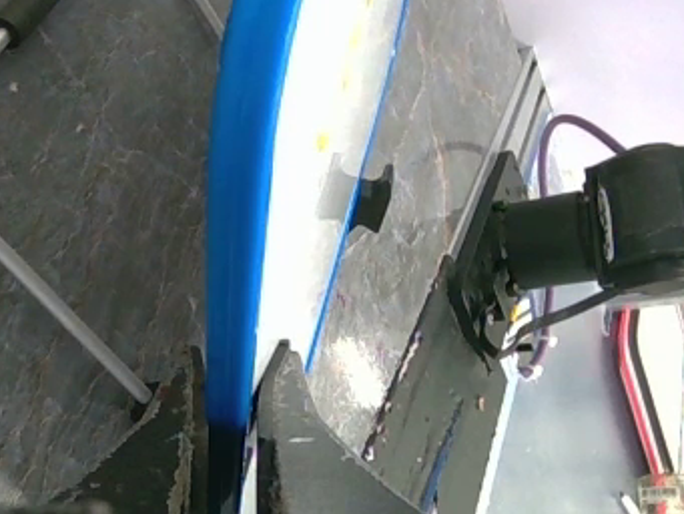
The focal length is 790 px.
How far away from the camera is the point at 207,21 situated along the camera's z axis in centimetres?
31.6

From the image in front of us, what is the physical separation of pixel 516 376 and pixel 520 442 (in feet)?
0.157

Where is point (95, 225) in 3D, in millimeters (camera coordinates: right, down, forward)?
(-78, -10, 243)

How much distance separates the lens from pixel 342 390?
1.187 feet

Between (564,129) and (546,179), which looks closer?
(546,179)

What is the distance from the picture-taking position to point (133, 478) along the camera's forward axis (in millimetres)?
84

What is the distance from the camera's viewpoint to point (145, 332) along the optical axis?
255 millimetres

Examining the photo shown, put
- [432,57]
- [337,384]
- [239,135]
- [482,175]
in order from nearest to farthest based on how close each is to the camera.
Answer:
[239,135] → [337,384] → [432,57] → [482,175]

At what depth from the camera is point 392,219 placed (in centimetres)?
44.3

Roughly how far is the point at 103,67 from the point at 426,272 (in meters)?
0.263

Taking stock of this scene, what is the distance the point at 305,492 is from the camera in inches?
3.17

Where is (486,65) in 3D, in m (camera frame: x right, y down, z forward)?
(0.117, -0.157, 0.666)

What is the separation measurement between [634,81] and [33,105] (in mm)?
699

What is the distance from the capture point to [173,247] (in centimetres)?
27.4

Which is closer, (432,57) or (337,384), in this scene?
(337,384)

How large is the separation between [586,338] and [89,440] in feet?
2.187

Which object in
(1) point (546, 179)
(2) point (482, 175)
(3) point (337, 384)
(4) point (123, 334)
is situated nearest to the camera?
(4) point (123, 334)

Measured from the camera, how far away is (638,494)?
35.64 inches

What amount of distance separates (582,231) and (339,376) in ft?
0.782

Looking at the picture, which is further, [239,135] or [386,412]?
[386,412]

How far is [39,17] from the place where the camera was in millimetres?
231

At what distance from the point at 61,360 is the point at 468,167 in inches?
16.02

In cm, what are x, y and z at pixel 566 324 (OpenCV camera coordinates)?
(20.4, 6.2, 75.1)
